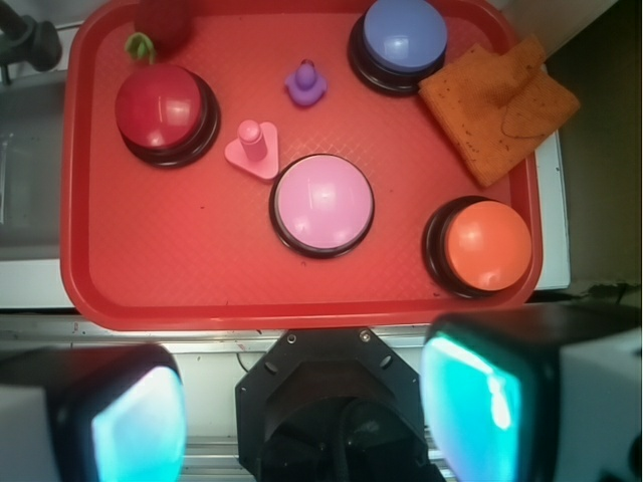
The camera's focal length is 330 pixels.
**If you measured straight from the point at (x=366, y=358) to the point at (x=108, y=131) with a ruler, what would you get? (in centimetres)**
~29.3 centimetres

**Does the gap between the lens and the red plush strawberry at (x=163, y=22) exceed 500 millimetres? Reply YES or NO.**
NO.

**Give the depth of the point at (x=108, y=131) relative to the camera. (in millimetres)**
Approximately 282 millimetres.

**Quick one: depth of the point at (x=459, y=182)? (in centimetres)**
The camera is 28.4 centimetres from the point at (x=459, y=182).

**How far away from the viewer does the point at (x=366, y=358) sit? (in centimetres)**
Its depth is about 25.9 centimetres.

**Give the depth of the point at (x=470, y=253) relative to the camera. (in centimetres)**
I'd say 24.3 centimetres.

